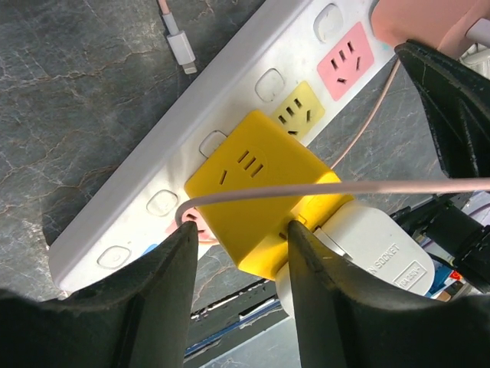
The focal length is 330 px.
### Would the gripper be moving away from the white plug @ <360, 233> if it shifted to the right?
no

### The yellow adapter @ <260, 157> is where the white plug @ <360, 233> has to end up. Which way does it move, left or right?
left

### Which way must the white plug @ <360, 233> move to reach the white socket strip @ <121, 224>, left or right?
left

